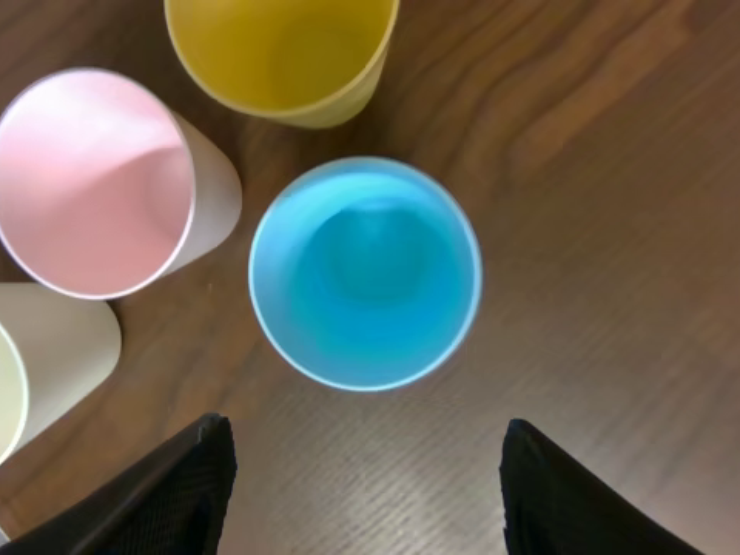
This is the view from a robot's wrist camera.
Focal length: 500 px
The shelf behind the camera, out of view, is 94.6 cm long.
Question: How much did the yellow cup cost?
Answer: I can't tell the yellow cup's price from a photo.

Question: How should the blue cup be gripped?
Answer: Grip it gently by its sides or rim so that it doesn't get squashed or tipped over.

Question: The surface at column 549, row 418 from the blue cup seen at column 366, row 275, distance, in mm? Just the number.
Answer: 116

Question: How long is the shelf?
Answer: The shelf is 94.6 cm long.

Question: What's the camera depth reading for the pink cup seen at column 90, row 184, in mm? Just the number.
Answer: 209

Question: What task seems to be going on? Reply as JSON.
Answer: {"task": "positioning the gripper near the cups, possibly to pick one up"}

